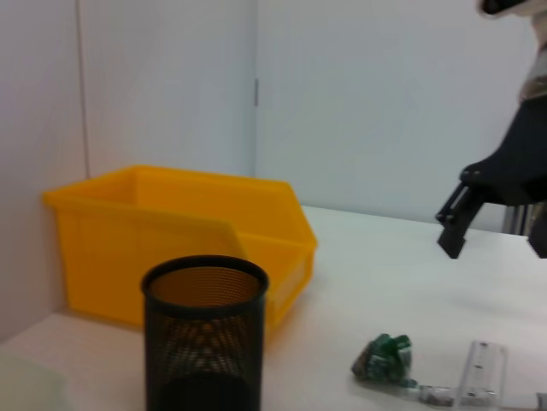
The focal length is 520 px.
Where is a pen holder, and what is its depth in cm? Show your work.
Position in the image: (206, 343)
Opposite edges: (144, 333), (263, 333)
Size in the image = 263 - 144 = 119 px
True size ≈ 7.4 cm
Distance = focal length × true size / size in the image = 520 × 7.4 / 119 = 32.3 cm
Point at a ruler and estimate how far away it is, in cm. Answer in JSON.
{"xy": [479, 386], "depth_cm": 39.9}
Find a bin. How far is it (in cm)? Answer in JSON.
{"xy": [172, 232], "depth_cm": 42.5}
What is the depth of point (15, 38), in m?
0.419
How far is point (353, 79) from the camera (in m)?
0.804
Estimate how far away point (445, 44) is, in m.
0.743
